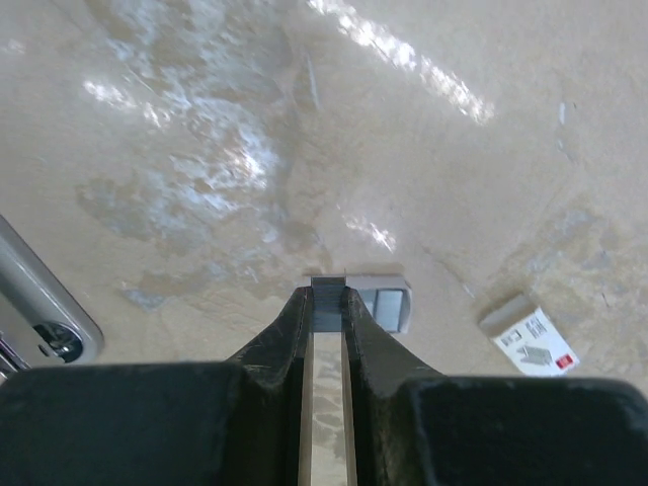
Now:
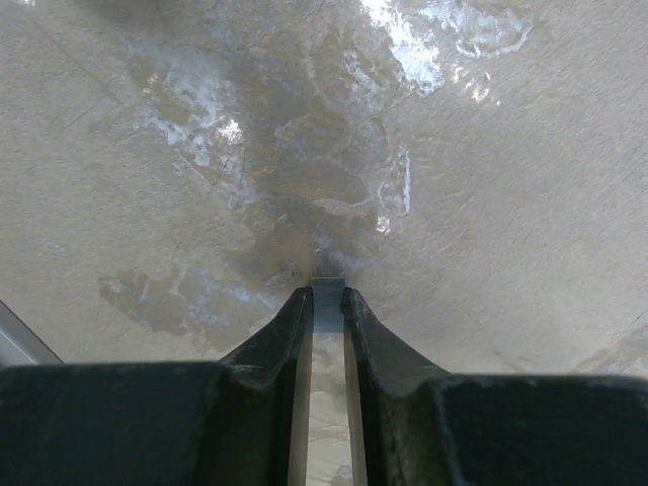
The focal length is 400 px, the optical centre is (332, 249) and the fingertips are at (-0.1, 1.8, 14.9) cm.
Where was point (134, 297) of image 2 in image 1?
[104, 203]
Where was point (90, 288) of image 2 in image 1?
[68, 196]
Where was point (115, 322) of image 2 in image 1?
[91, 229]
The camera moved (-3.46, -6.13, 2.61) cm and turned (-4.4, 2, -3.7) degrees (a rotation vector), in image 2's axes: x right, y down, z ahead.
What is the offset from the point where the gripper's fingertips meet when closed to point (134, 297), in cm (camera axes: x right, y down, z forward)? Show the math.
Same point in image 1: (104, 203)
Lens distortion: small
With the camera's turn undone = (104, 203) rotated by (4.4, -2, 3.7) degrees = (86, 155)
Parallax in y = 155 - 297 = -142 px
Pixels from centre = 155 - 249 = -94 px
Depth = (focal length * move down - pixels from centre * move ahead) / parallax = (400 * (-6.13) - (-94) * 2.61) / (-142) = (-2452 - (-245.34)) / (-142) = -2206.66 / (-142) = 15.5 cm
Right of the camera = (x - centre x) * depth / focal length = (134 - 332) * 15.5 / 400 = -7.7 cm
Down from the camera = (y - centre y) * depth / focal length = (297 - 249) * 15.5 / 400 = 1.9 cm
From the fingertips = (right, down, depth) - fingertips = (-7.7, 1.9, 15.5) - (-0.1, 1.8, 14.9) = (-7.6, 0.1, 0.6) cm
Would closing now pinch that exact spot? no
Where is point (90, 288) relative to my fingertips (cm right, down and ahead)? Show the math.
Same point in image 1: (68, 196)
Lens distortion: small
With the camera's turn undone = (68, 196) rotated by (4.4, -2, 3.7) degrees = (48, 145)
Parallax in y = 145 - 288 = -143 px
Pixels from centre = 145 - 249 = -104 px
Depth = (focal length * move down - pixels from centre * move ahead) / parallax = (400 * (-6.13) - (-104) * 2.61) / (-143) = (-2452 - (-271.44)) / (-143) = -2180.56 / (-143) = 15.2 cm
Right of the camera = (x - centre x) * depth / focal length = (90 - 332) * 15.2 / 400 = -9.2 cm
Down from the camera = (y - centre y) * depth / focal length = (288 - 249) * 15.2 / 400 = 1.5 cm
From the fingertips = (right, down, depth) - fingertips = (-9.2, 1.5, 15.2) - (-0.1, 1.8, 14.9) = (-9.1, -0.3, 0.3) cm
Would closing now pinch that exact spot? no
